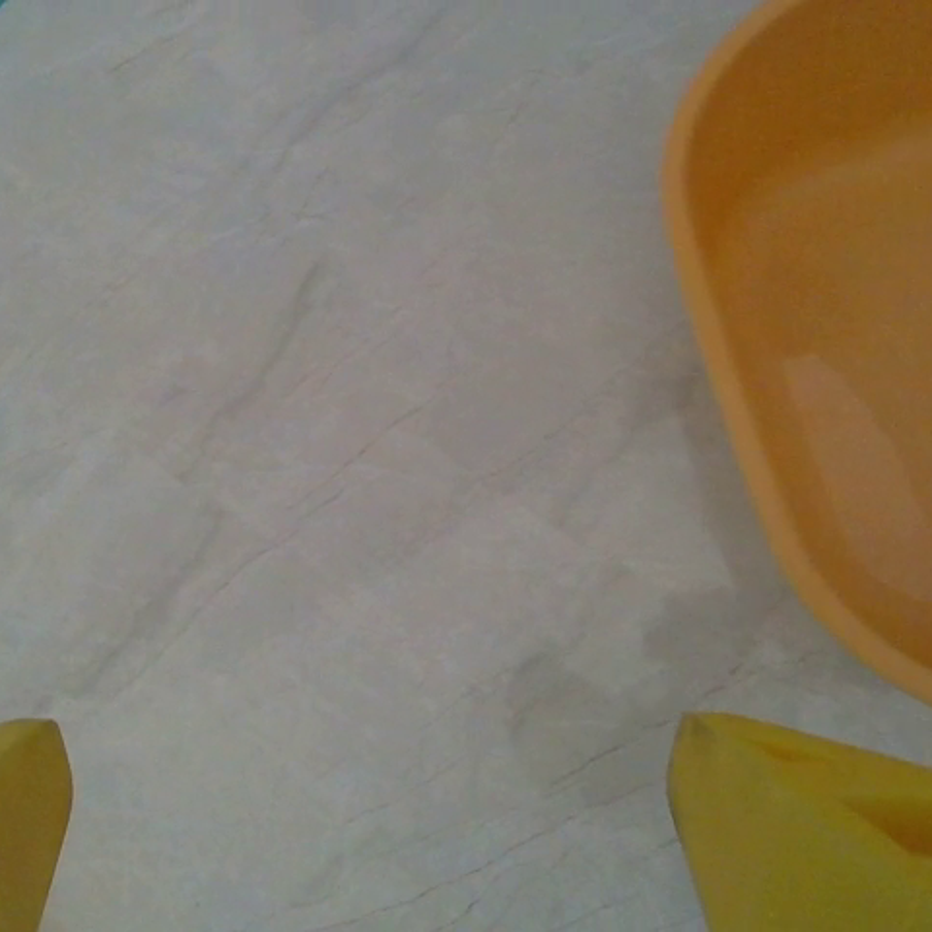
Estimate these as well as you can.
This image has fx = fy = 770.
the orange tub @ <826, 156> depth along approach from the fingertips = 6.4 in
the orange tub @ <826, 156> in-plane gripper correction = Right: 5.1 in; up: 2.3 in
